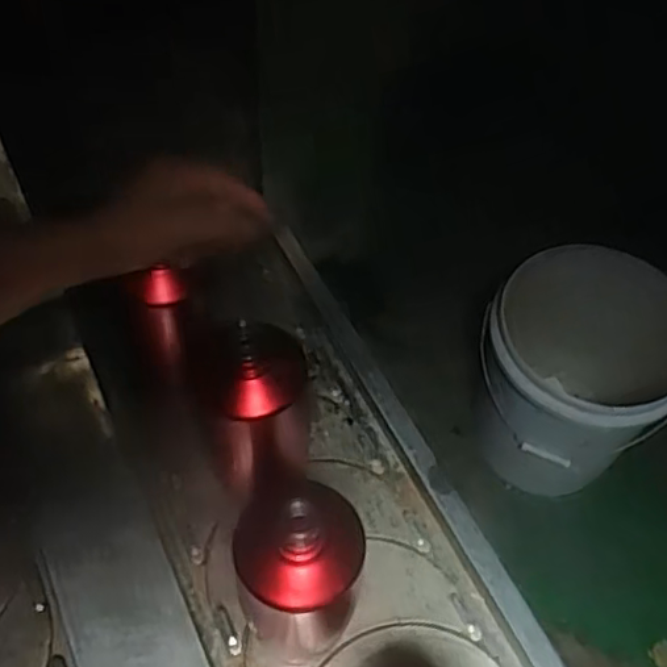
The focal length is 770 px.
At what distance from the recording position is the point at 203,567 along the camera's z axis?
0.63m

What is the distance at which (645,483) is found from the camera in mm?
1404

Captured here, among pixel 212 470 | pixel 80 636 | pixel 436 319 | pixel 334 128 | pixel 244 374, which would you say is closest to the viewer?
pixel 244 374

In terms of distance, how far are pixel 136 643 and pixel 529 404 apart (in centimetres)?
74.7

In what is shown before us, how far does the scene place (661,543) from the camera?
1383 mm

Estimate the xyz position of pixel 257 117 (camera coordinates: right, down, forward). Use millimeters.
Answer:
(-83, -236, 841)

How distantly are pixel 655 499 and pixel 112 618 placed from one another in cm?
110.7

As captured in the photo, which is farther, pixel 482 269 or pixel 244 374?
pixel 482 269

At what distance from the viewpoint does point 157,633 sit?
1.914 ft

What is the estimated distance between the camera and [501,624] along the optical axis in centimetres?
59.9

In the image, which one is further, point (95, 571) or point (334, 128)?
point (334, 128)

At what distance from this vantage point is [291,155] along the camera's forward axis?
3.001ft

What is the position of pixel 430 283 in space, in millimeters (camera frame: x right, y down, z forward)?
(187, -96, 1474)

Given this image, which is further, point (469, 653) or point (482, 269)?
point (482, 269)

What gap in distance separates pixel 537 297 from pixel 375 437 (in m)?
0.65

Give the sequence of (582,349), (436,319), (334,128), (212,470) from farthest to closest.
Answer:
(436,319) → (582,349) → (334,128) → (212,470)

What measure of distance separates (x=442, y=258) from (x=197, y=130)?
0.67 meters

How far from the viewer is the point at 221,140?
87.1 cm

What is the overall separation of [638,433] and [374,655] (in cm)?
71.8

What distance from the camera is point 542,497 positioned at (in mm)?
1391

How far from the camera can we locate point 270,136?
0.88 m

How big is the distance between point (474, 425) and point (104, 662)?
974 mm

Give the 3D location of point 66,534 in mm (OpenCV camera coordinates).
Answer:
(-212, 160, 623)
